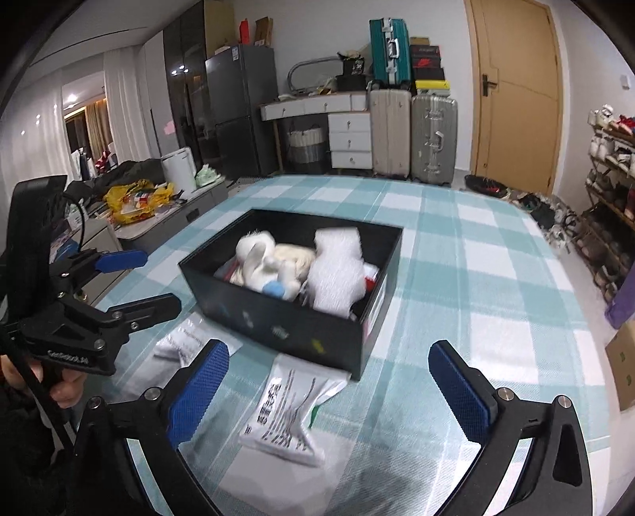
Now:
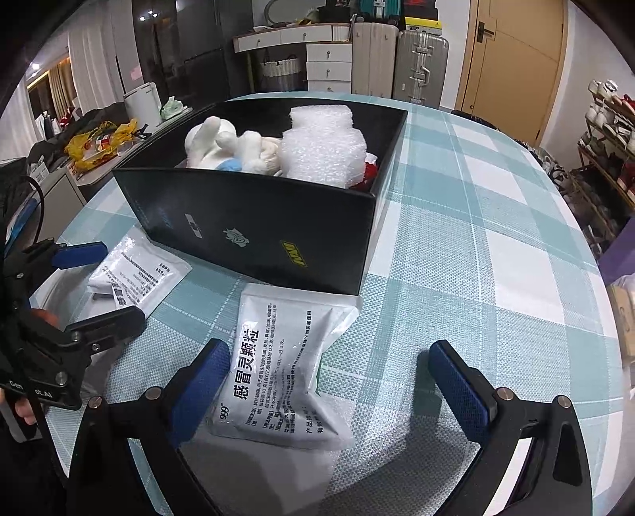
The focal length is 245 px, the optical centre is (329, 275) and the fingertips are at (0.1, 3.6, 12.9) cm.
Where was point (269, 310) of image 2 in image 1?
[290, 374]
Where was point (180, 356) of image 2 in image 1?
[225, 402]
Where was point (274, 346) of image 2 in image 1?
[289, 396]
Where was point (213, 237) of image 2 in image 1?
[262, 328]
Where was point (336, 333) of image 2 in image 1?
[328, 394]
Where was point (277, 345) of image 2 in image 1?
[291, 395]
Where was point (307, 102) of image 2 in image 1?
[327, 223]
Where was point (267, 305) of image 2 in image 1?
[289, 370]
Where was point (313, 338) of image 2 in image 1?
[312, 394]
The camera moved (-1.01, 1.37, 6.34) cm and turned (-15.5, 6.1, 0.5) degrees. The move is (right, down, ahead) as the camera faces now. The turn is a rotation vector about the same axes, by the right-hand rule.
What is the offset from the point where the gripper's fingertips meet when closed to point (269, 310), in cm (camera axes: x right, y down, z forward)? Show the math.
Same point in image 1: (290, 374)
Lens distortion: small
Without the rotation = (290, 374) rotated by (15.5, -6.1, -0.5) degrees = (267, 305)
Shift in y = 305 − 310 = -5 px, too small to triangulate
Depth by eye ≈ 11.8 cm
Right of the camera ≈ -3.0 cm
Down from the camera ≈ 1.8 cm
From the fingertips = (right, down, depth) − fingertips = (-3.0, 1.8, 11.8) − (0.1, 3.6, 12.9) = (-3.1, -1.8, -1.1) cm
If I closed now, would that point be between the fingertips? no
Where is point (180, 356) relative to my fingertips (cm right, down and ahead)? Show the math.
Same point in image 1: (225, 402)
Lens distortion: too large to triangulate
Depth by eye ≈ 11.2 cm
Right of the camera ≈ -8.3 cm
Down from the camera ≈ 4.5 cm
From the fingertips = (right, down, depth) − fingertips = (-8.3, 4.5, 11.2) − (0.1, 3.6, 12.9) = (-8.4, 0.9, -1.7) cm
If I closed now, would that point be between the fingertips? no
